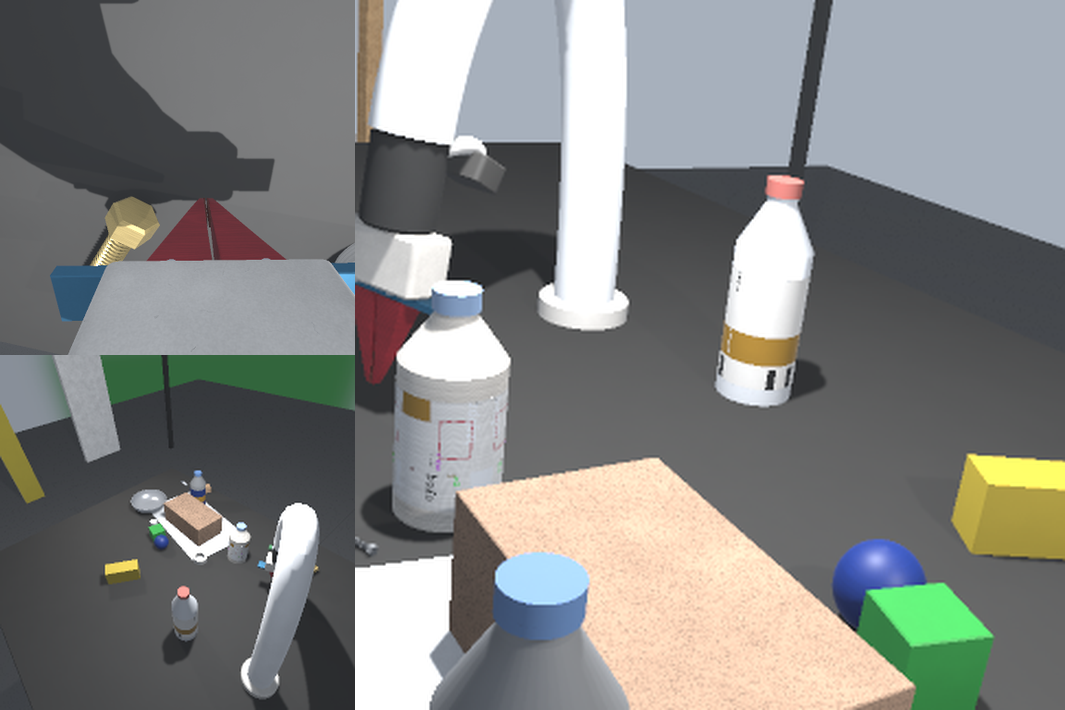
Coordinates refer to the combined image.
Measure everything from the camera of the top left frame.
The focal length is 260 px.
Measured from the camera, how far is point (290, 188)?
18.0 cm

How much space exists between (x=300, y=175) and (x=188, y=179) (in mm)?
79

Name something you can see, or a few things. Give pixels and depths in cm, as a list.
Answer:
- bolt (127, 229): 16.9 cm

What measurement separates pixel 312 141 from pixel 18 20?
183 millimetres

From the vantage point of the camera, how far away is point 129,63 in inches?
5.86

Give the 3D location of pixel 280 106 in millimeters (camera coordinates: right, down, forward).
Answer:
(63, -44, 153)

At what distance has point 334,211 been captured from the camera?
187 millimetres

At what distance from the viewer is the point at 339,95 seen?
14.7 centimetres

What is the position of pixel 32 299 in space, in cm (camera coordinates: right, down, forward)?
(-14.1, 11.9, 26.2)

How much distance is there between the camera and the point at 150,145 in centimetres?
17.3

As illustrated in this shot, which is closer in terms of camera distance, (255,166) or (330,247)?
(255,166)

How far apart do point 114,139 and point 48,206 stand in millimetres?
80

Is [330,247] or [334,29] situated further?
[330,247]

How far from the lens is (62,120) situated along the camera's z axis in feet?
0.555

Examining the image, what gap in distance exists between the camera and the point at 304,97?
0.149m

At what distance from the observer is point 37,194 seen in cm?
19.9

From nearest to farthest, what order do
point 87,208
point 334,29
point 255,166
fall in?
point 334,29 → point 255,166 → point 87,208

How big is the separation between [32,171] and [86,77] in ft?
0.266
